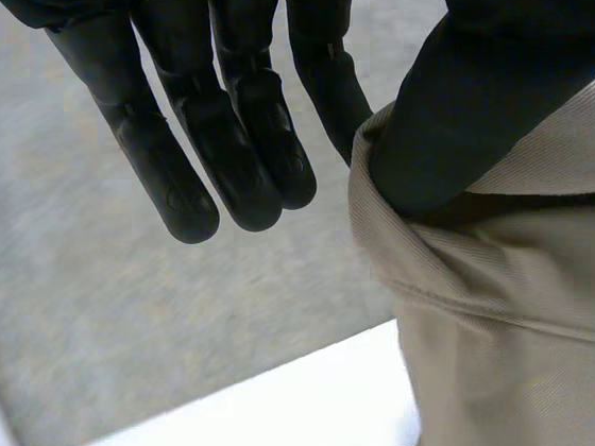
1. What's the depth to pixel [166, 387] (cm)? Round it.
63 centimeters
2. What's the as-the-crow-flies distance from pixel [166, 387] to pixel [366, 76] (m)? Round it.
0.57 meters
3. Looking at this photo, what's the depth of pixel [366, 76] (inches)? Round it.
26 inches
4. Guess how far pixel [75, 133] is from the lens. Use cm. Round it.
60 centimeters
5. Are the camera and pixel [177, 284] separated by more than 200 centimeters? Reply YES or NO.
NO
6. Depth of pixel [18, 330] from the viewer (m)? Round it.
0.60 meters
